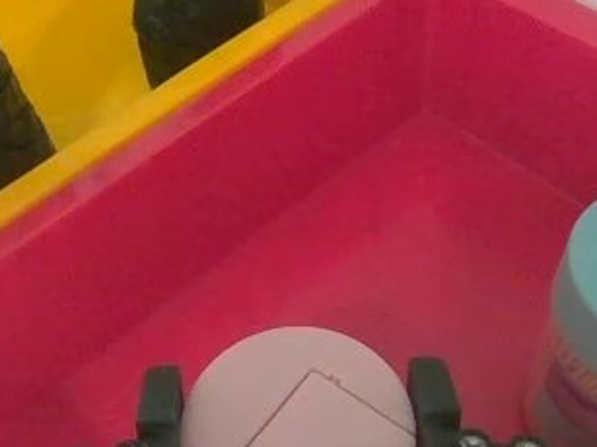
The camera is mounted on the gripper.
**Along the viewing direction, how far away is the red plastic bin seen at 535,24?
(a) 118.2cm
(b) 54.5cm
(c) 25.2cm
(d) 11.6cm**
(c) 25.2cm

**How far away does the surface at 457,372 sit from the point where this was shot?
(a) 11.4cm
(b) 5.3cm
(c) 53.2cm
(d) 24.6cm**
(d) 24.6cm

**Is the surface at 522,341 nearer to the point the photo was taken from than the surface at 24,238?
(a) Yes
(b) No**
(b) No

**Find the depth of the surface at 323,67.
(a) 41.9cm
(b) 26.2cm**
(b) 26.2cm

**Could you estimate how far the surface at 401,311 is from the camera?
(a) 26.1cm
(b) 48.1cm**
(a) 26.1cm

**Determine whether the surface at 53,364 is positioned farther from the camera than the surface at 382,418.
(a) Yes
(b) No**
(a) Yes

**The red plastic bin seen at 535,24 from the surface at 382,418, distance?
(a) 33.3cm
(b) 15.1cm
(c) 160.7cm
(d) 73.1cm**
(b) 15.1cm

